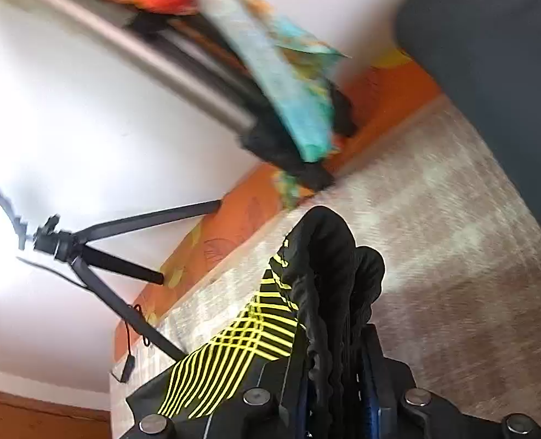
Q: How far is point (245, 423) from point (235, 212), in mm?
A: About 264 millimetres.
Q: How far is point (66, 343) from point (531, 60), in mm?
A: About 1000 millimetres.
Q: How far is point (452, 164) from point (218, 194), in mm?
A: About 244 millimetres.
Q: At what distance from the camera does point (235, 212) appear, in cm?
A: Depth: 32.3 centimetres.
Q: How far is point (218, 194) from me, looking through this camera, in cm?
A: It's roughly 34.7 centimetres from the lens.
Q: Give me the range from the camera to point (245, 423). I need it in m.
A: Point (245, 423) sits about 0.065 metres away.
